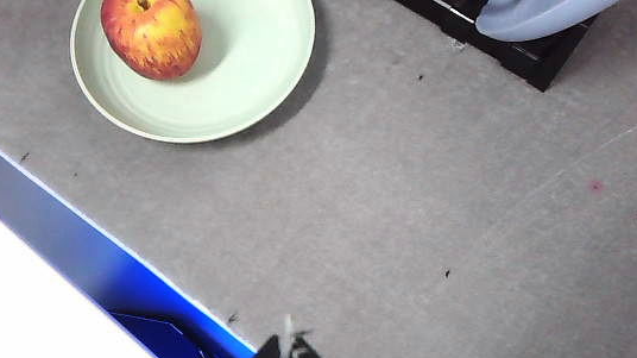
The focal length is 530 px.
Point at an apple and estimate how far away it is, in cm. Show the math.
Position in the image: (150, 22)
Edge pixels: (112, 46), (191, 6)
Size in pixels = √((191 - 112)² + (46 - 6)²) = 89 px
True size ≈ 6.6 cm
Distance from the camera = focal length · true size / size in pixels = 530 · 6.6 / 89 = 39.3 cm
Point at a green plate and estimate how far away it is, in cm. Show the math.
Position in the image: (252, 6)
Edge pixels: (71, 52), (310, 52)
Size in pixels = 310 - 71 = 239 px
True size ≈ 19.0 cm
Distance from the camera = focal length · true size / size in pixels = 530 · 19.0 / 239 = 42.1 cm
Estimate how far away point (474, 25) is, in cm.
42.5
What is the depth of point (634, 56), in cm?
43.7
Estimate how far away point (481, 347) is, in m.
0.381
